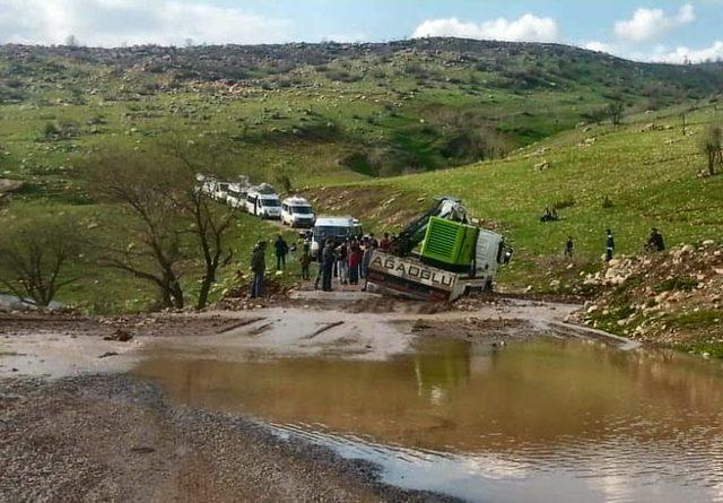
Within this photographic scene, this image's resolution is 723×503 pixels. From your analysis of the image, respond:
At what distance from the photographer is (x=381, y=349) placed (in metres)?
21.2

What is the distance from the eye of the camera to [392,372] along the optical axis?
18.5m

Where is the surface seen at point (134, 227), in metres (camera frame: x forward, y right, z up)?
(38.59, -9.52, 1.00)

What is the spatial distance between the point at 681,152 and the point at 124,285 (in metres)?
34.2

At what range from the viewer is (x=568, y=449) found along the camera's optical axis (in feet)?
43.3

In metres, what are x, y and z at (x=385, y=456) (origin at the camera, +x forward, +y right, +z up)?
(12.52, 0.33, -2.79)

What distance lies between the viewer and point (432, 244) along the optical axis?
1191 inches

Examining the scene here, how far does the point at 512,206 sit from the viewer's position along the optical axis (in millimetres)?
48688

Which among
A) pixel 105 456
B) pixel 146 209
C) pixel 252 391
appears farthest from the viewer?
pixel 146 209

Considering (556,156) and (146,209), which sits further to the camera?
(556,156)

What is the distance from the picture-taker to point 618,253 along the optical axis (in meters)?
34.9

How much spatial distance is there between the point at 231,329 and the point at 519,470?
41.5 ft

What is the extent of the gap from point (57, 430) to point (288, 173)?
67.0 meters

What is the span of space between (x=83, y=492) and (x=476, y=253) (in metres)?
21.6

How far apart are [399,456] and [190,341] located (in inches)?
397

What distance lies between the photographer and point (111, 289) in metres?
44.6

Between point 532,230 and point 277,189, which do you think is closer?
point 532,230

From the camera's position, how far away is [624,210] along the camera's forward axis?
43.1 meters

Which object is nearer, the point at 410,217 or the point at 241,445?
the point at 241,445

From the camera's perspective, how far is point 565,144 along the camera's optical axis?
79000mm

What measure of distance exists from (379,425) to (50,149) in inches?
2594

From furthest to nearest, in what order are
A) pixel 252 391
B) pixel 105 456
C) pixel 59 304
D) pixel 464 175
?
1. pixel 464 175
2. pixel 59 304
3. pixel 252 391
4. pixel 105 456

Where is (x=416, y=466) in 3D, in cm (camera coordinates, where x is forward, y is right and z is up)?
(1209, 72, -283)
